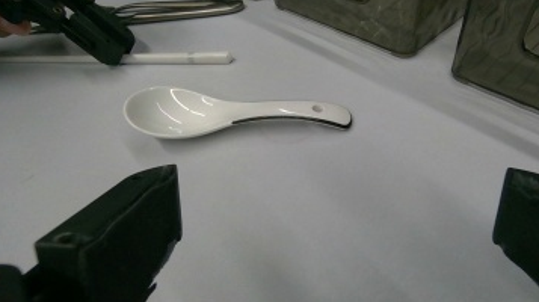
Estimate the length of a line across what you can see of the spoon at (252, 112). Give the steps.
True size: about 13.2 cm
Endpoints: (124, 112), (349, 112)
Size in pixels = 349 - 124 = 225 px
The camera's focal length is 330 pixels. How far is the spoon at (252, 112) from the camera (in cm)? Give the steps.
Depth = focal length * true size / size in pixels = 330 * 13.2 / 225 = 19.4 cm
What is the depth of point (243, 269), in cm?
14.3
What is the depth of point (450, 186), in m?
0.15
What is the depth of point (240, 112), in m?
0.20
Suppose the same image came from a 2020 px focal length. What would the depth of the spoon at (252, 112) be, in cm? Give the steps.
Depth = focal length * true size / size in pixels = 2020 * 13.2 / 225 = 118.5 cm
